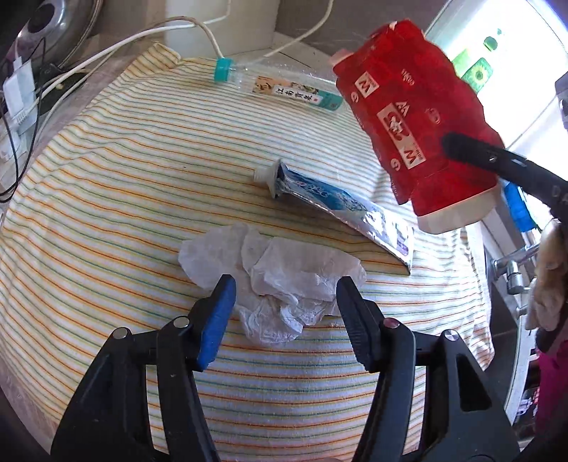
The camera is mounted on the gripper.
measured distance pixel <206, 385> to pixel <365, 249> (m): 0.160
camera proximity pixel <444, 216> vs pixel <129, 84>: pixel <444, 216>
pixel <140, 286> distance from viewpoint (m): 0.116
closer to camera (pixel <168, 84> vs pixel <365, 249>): pixel <365, 249>
dist pixel <444, 216> to pixel <140, 286> (m): 0.221
real distance pixel <129, 84> to pixel <168, 84> (m): 0.056
camera depth of pixel <340, 204> (m): 0.169
